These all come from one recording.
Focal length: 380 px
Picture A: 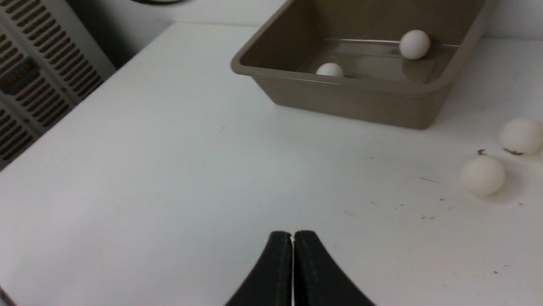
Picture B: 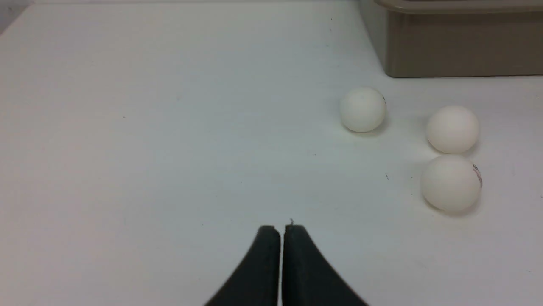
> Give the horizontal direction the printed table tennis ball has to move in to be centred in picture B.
left
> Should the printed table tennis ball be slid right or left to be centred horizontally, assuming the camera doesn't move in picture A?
left
